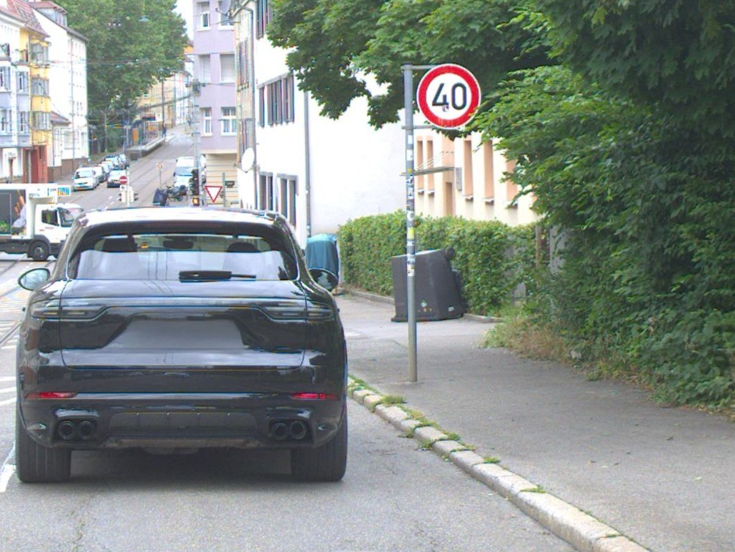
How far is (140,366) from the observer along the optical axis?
13466 mm

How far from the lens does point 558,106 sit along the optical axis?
21.9 meters

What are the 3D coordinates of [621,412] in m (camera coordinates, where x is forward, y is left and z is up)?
(18.66, -1.92, -1.03)

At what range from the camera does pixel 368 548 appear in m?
11.9

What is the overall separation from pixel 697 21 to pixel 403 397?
5.47m

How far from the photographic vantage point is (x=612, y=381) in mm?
21878

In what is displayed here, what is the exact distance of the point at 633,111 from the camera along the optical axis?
20.0 m

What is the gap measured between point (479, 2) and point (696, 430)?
724cm

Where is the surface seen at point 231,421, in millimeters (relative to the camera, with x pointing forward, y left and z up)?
(13526, 751, -798)

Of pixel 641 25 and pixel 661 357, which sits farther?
pixel 661 357

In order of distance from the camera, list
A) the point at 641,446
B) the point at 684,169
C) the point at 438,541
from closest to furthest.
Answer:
the point at 438,541 → the point at 641,446 → the point at 684,169

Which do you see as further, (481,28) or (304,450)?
(481,28)

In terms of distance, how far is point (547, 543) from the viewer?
1238 cm

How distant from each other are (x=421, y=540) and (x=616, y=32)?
6.02 m

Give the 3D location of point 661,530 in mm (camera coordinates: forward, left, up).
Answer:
(11857, -1413, -1213)

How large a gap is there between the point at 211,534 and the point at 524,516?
6.62ft

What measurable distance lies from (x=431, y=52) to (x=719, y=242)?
5.47 m

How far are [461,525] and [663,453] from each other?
9.57 ft

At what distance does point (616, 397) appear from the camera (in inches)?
789

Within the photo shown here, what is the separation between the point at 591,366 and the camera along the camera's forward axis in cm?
2405

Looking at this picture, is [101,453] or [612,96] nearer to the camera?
[101,453]

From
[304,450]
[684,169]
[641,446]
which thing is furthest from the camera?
[684,169]

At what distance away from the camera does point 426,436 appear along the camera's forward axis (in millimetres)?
18290
